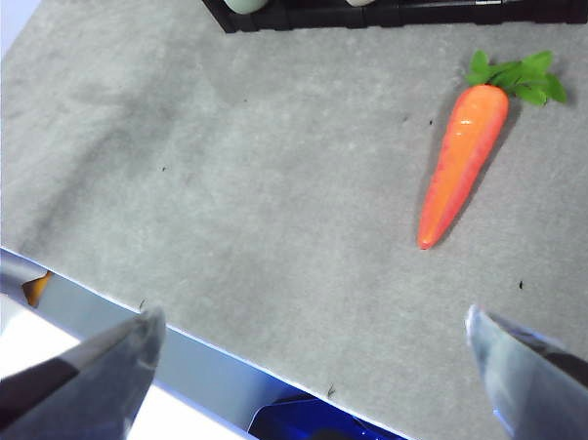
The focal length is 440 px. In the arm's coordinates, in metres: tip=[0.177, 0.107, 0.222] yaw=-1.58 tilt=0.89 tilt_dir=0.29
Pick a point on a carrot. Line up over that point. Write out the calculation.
Carrot: at (481, 109)
Spot straight below the gripper: (420, 399)
Offset right in the image ≈ 0.073 m
Offset up in the image ≈ 0.206 m
Image right, in the arm's axes = (cos(yaw), sin(yaw)) = (cos(-1.58), sin(-1.58)) = (-0.009, -1.000)
Image up, in the arm's axes = (-sin(yaw), cos(yaw)) = (1.000, -0.009)
Move = offset right * image right + offset up * image up = 0.073 * (-0.009, -1.000) + 0.206 * (1.000, -0.009) = (0.205, -0.075) m
Target = tip + move = (0.177, 0.107) + (0.205, -0.075) = (0.382, 0.032) m
Distance to move = sqrt(0.205^2 + (-0.075)^2) = 0.218 m
Lined up before moving (within 0.02 m)? 0.218 >= 0.02, so no
